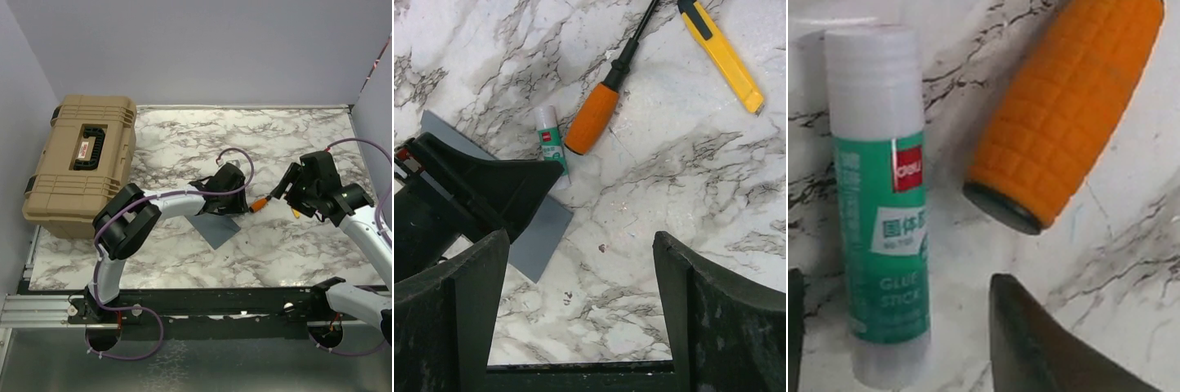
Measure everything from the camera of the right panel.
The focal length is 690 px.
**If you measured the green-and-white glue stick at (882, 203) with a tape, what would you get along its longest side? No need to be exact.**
8cm

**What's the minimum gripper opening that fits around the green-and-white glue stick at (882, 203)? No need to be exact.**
2cm

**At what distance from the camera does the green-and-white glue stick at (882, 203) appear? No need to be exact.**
14cm

